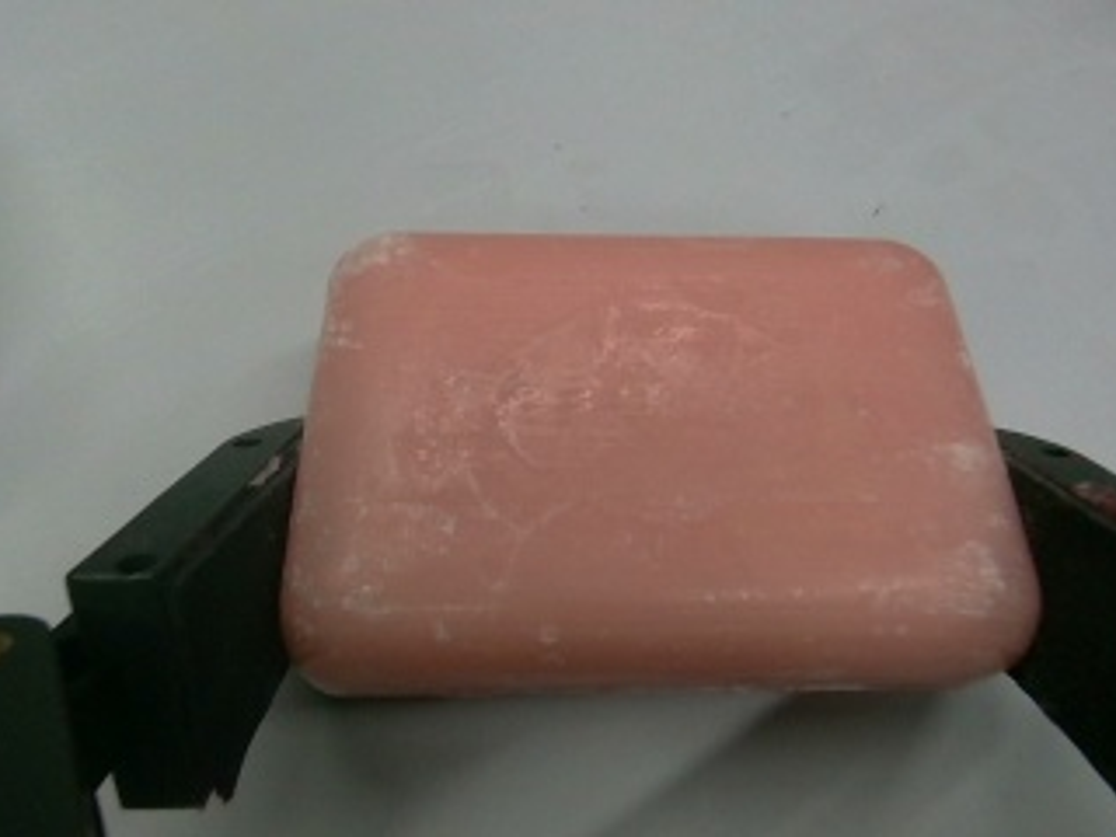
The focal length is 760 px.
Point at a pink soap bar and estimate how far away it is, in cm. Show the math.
Pixel: (657, 479)
Opposite edges: (301, 463), (1002, 463)
Size in the image = 1002 - 301 = 701 px
True size: about 7.0 cm
Depth = focal length * true size / size in the image = 760 * 7.0 / 701 = 7.6 cm
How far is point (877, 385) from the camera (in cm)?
7.8
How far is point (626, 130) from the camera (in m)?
0.140
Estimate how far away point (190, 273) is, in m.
0.121
